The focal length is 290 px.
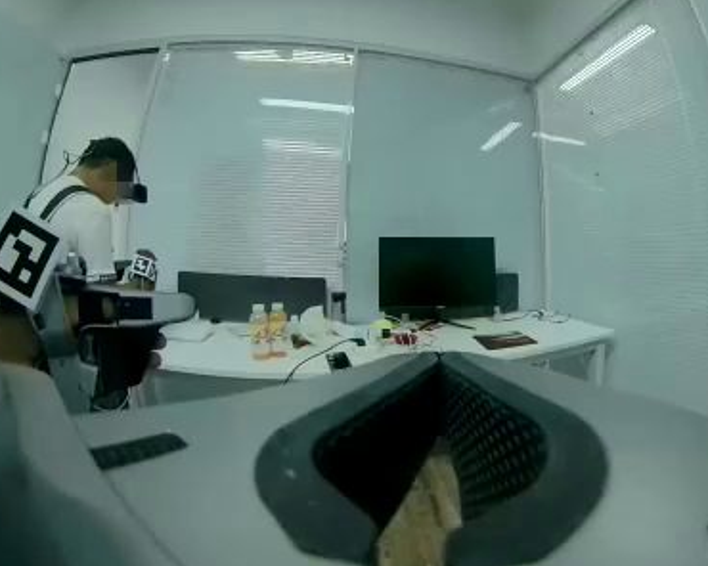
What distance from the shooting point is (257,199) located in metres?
1.542

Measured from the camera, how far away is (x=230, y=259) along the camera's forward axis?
5.175 ft

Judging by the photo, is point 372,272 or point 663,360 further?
point 372,272

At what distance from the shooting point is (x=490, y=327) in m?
1.344

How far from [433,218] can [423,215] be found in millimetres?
60

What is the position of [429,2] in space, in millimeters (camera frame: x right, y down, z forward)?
(400, -1906, 1357)

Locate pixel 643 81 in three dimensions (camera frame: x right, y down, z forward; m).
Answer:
(1.217, -0.836, 0.628)

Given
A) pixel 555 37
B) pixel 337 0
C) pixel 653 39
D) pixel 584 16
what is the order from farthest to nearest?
pixel 337 0
pixel 555 37
pixel 584 16
pixel 653 39

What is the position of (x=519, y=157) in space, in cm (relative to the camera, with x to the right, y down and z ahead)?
(102.6, -77.6, 149.1)

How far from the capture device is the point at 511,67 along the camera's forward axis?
4.601 ft

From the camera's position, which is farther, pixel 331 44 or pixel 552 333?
pixel 331 44

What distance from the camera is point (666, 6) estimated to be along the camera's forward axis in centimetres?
36.4

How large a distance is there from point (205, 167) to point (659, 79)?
229.4 centimetres

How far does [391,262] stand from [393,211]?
0.321 metres

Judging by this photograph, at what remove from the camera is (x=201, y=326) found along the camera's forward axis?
58.07 inches

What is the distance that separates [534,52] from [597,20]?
65.4 centimetres

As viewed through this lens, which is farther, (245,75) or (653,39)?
(245,75)

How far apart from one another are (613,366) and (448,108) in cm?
172.2

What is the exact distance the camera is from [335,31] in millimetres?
1407

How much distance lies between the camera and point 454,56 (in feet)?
4.573

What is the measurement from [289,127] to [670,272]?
198.5 centimetres

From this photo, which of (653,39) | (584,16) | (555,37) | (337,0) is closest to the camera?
(653,39)

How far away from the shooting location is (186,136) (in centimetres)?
149.9
